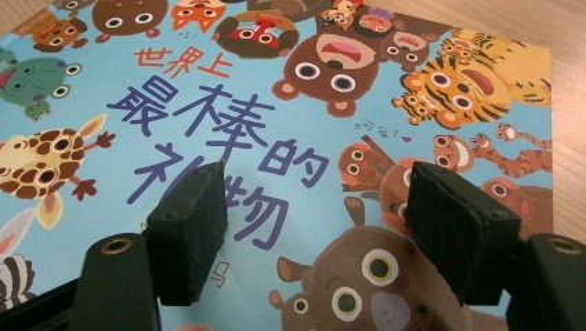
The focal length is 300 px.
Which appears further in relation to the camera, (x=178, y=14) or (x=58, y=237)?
(x=178, y=14)

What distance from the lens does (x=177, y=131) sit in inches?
4.94

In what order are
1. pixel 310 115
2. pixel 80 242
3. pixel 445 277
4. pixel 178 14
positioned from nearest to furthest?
1. pixel 445 277
2. pixel 80 242
3. pixel 310 115
4. pixel 178 14

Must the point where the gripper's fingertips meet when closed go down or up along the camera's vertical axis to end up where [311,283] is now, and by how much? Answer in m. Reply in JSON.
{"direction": "down", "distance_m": 0.031}

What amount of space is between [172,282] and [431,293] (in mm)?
77

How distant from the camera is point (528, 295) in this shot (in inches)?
2.24

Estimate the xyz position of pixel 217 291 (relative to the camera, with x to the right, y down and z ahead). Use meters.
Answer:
(-0.023, 0.040, 0.094)

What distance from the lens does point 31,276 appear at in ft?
0.316

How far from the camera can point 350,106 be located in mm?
132

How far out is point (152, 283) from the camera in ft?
0.172

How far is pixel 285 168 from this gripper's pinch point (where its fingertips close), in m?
0.013

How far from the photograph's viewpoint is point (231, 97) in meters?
0.135

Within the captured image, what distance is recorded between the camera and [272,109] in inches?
5.18

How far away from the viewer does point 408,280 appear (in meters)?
0.096

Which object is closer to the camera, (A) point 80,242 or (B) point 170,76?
(A) point 80,242

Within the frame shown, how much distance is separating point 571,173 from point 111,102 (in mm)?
214

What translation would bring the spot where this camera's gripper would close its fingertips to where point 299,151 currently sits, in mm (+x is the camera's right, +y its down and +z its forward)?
(-6, -12, 8)

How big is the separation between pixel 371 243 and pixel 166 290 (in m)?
0.065

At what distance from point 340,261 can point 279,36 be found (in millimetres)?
117

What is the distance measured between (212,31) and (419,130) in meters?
0.117

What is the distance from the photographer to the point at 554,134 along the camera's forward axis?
0.150 m

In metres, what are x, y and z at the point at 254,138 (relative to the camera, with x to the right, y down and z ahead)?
(-0.015, -0.011, 0.124)

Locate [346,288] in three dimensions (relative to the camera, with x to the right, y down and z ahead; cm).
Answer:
(1.7, 3.9, 9.5)

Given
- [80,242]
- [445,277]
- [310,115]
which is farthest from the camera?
[310,115]

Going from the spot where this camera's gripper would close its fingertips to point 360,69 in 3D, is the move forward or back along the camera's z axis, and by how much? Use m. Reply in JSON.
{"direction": "forward", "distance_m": 0.032}

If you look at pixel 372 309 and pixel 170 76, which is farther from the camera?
pixel 170 76

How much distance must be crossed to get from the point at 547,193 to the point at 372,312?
81mm
